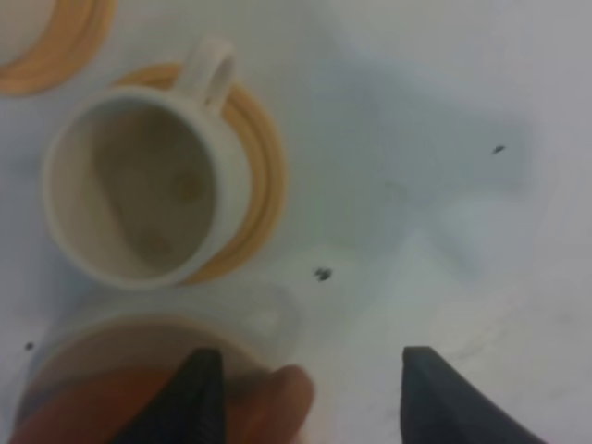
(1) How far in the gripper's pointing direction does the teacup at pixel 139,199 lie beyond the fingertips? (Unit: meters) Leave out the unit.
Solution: 0.090
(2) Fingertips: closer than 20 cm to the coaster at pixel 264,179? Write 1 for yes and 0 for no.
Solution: 1
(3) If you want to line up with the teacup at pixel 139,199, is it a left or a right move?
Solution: left
